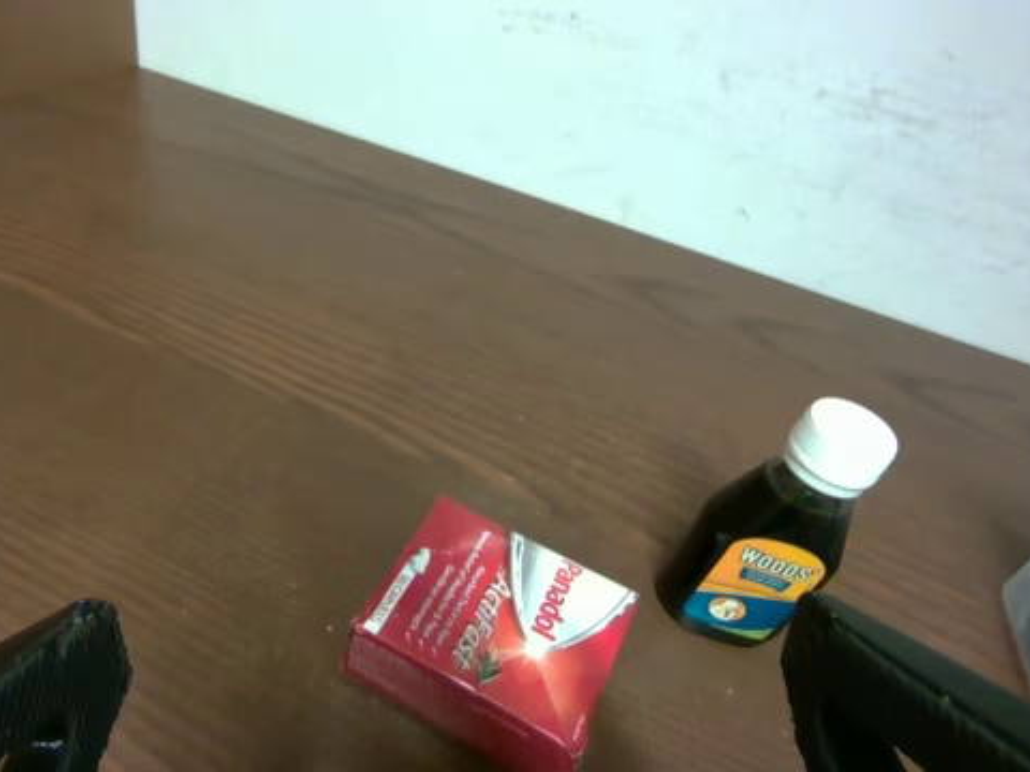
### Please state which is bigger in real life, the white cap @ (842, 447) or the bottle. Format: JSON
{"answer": "bottle"}

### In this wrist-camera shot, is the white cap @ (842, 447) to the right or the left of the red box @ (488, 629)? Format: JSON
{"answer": "right"}

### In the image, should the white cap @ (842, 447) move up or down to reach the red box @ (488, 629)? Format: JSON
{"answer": "down"}

